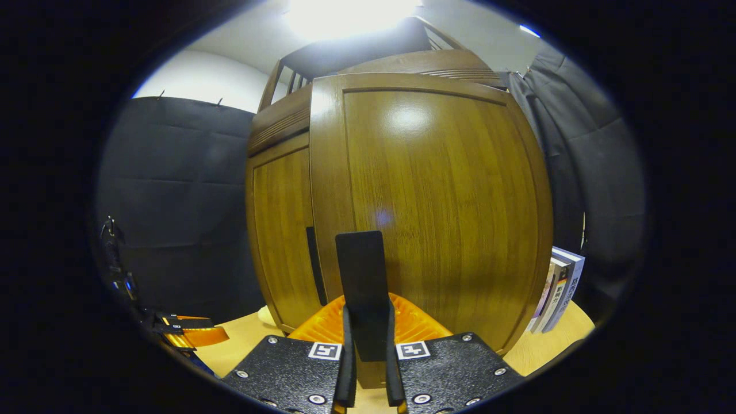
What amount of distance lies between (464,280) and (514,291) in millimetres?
80

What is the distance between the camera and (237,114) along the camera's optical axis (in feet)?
3.193

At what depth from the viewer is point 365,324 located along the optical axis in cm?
10.7

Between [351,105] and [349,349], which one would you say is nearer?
[349,349]

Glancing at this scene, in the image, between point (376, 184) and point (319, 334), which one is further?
point (376, 184)

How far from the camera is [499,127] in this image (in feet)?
0.451

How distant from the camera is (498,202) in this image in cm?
14.6

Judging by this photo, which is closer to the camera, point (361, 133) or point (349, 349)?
point (349, 349)

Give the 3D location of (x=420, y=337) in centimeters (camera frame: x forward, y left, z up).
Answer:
(7.3, -2.7, -7.6)

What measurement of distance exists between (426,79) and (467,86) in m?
0.050

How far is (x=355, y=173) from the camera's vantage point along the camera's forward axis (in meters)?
0.152

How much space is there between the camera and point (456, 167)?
144mm

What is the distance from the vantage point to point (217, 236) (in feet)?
2.739

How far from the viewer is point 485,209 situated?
14.3cm

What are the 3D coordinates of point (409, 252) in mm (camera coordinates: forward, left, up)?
(147, -33, -38)

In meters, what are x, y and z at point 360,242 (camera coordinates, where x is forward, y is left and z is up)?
(0.114, 0.005, -0.022)

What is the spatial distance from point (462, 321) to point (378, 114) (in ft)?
0.829

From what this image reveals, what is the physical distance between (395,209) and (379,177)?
0.032 meters

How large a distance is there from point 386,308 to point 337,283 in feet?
0.191

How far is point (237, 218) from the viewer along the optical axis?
3.222 ft

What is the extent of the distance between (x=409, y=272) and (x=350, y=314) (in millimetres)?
64
